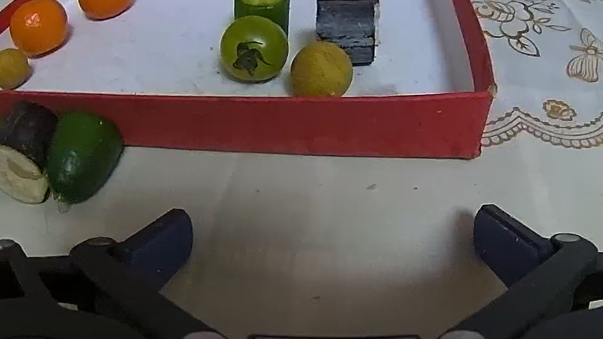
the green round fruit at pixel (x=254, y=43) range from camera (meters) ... 0.209
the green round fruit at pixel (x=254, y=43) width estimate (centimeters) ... 3.4
